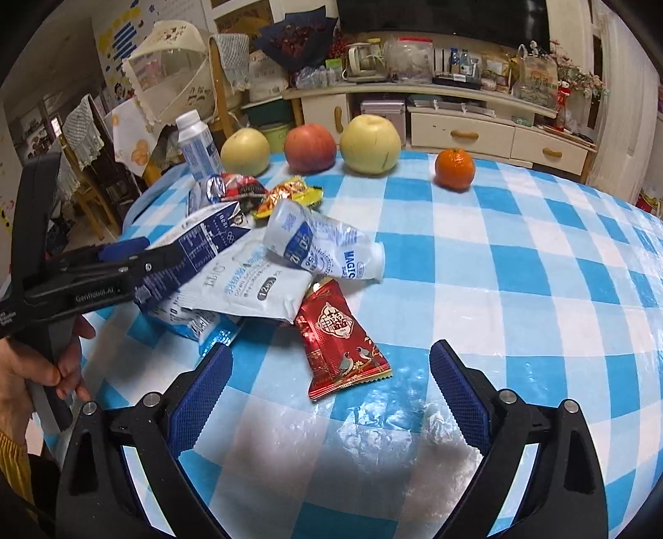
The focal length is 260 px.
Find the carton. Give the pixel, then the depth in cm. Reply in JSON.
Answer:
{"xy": [199, 249], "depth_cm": 19.2}

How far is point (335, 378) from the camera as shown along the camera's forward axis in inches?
5.65

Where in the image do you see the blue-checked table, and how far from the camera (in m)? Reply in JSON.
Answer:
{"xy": [519, 290], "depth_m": 0.172}

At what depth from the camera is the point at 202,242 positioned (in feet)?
0.635

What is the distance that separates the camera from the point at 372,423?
131mm

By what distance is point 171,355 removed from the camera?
180mm

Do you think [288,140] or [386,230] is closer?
[386,230]

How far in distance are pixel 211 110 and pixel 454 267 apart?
1.509 metres

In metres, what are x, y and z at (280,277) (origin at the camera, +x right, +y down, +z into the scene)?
(-0.034, 0.005, 0.167)

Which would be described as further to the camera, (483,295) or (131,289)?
(483,295)

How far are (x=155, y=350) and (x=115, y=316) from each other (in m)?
0.101

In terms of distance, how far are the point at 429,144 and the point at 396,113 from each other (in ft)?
0.766

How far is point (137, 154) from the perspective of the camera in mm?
969

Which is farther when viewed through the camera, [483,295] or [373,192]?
[373,192]

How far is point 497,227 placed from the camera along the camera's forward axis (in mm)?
225

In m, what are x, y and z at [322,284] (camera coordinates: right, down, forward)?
(-0.007, 0.010, 0.178)

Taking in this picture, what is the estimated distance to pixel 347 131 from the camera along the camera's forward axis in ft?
0.964

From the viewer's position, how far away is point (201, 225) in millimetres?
192

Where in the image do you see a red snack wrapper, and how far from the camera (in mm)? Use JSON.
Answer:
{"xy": [340, 344], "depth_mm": 150}

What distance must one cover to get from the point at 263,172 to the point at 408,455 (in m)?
0.405
